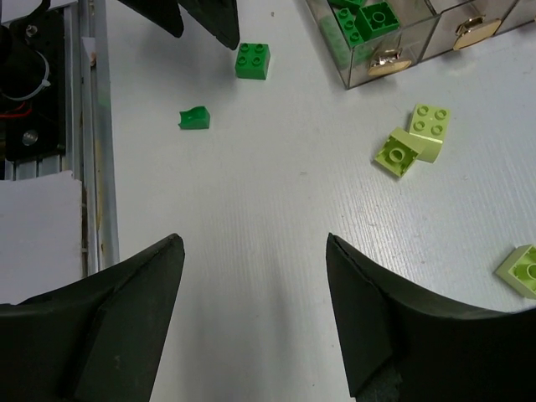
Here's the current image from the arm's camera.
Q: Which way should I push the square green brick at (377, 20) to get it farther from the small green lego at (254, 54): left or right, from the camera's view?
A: right
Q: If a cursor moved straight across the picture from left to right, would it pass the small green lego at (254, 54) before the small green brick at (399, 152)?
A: yes
